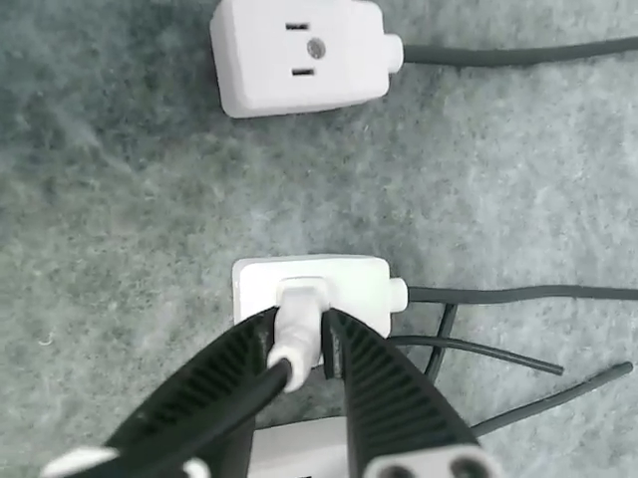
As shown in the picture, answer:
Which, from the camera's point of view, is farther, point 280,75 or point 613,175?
point 613,175

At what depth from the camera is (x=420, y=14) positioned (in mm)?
146

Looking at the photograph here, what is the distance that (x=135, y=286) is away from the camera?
0.437 ft

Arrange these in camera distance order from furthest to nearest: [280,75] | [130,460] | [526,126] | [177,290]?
[526,126], [177,290], [280,75], [130,460]

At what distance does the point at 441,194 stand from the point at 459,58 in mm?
45

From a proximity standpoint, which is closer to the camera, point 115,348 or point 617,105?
point 115,348

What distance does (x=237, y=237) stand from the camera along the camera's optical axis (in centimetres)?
14.0

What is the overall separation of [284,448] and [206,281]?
59 millimetres

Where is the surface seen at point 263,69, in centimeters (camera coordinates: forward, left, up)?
(11.5, 1.7, 4.4)

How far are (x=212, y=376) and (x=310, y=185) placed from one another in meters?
0.070

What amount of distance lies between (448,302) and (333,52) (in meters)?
0.097

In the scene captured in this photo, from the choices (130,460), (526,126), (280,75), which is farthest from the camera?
(526,126)

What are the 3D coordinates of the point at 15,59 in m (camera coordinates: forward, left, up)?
(0.115, 0.081, 0.046)

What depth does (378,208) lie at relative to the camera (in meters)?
0.153

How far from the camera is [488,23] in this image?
6.05 inches

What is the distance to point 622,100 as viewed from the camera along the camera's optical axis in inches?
6.96

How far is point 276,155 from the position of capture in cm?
13.9

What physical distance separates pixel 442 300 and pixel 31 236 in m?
0.132

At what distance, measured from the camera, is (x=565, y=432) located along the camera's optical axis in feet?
0.647

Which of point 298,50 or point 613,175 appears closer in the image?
point 298,50

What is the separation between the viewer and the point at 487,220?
0.167 m

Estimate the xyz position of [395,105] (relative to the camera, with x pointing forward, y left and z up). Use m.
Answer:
(0.148, -0.022, 0.044)

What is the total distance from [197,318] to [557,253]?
0.139 metres
